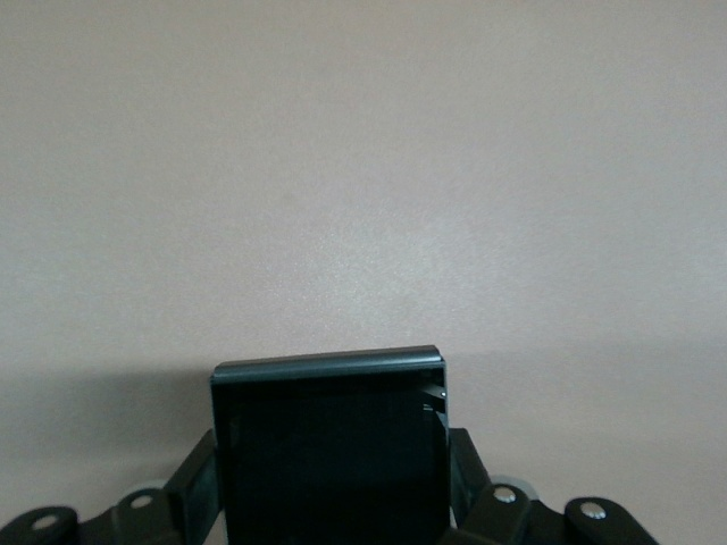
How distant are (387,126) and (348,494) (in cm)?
15.5

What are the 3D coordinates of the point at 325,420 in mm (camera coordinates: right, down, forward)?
(-13, 44, 136)

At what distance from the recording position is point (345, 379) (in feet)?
0.445

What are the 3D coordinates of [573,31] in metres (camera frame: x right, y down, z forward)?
(0.105, -0.126, 0.222)

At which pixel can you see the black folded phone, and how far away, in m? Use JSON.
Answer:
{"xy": [329, 453], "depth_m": 0.137}

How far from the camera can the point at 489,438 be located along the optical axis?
19.1cm

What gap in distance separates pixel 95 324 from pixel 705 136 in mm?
302

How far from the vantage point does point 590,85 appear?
220 mm

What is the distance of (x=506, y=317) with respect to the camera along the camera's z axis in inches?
7.84

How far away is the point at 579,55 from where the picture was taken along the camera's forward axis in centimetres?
22.1

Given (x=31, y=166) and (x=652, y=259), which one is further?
(x=652, y=259)

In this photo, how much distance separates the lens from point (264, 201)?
0.194 metres

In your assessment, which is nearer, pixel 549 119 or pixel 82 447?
pixel 82 447

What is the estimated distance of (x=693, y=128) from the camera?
223 millimetres

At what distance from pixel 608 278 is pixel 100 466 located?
235 mm

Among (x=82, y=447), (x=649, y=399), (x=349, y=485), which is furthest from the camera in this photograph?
(x=649, y=399)

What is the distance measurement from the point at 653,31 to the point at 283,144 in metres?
0.202

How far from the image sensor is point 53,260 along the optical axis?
0.181 m
